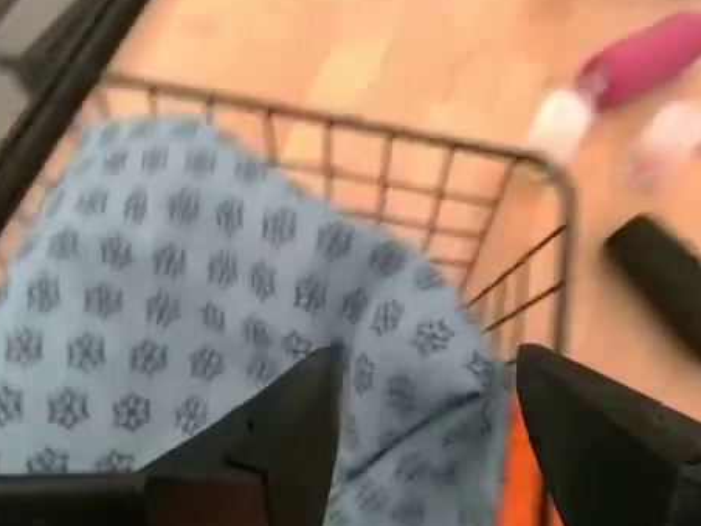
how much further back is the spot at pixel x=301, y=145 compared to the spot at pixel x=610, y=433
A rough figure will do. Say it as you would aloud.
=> Thirty centimetres.
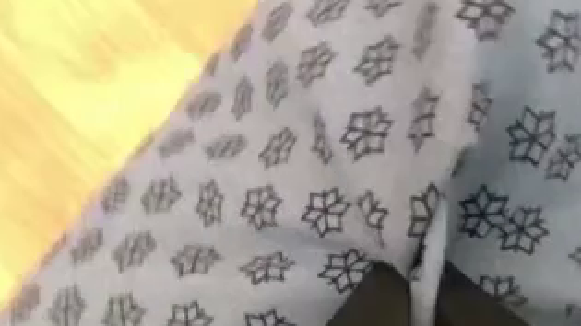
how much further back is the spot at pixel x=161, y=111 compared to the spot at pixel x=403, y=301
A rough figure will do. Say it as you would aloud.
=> Fourteen centimetres.
